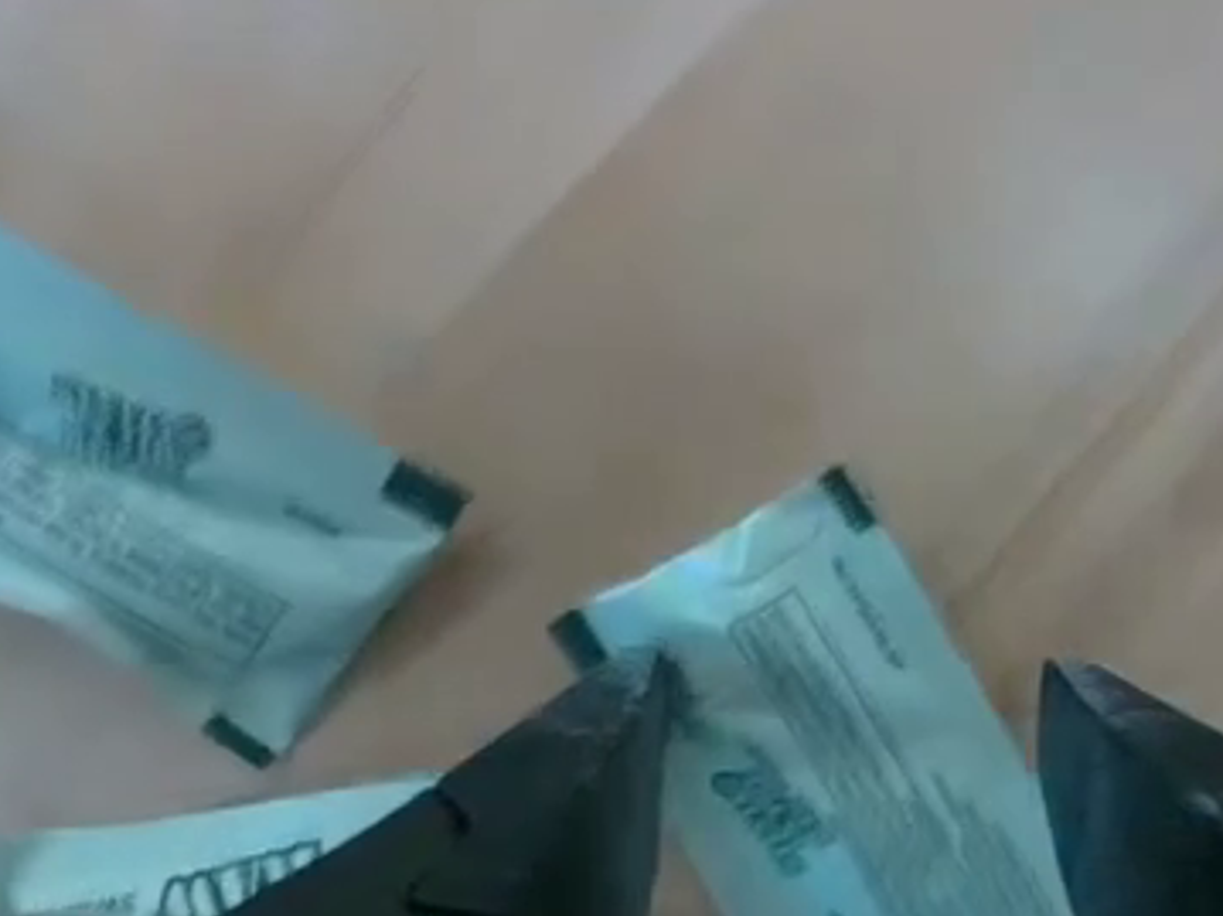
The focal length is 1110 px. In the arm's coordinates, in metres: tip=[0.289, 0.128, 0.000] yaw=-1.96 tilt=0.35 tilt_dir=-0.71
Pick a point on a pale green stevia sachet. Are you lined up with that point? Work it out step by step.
Pale green stevia sachet: pixel (846, 788)
Spot straight below the gripper: (868, 716)
Error right in the image ≈ -0.002 m
Error up in the image ≈ -0.008 m
Image right, in the arm's axes = (cos(yaw), sin(yaw)) = (cos(-1.96), sin(-1.96)) = (-0.379, -0.925)
Image up, in the arm's axes = (-sin(yaw), cos(yaw)) = (0.925, -0.379)
Move = error right × image right + error up × image up = -0.002 × (-0.379, -0.925) + (-0.008) × (0.925, -0.379) = (-0.007, 0.005) m
New position = tip + move = (0.289, 0.128) + (-0.007, 0.005) = (0.282, 0.133) m
Length of the move = √((-0.007)² + 0.005²) = 0.009 m
Lined up (within 0.02 m)? 0.009 < 0.02, so yes
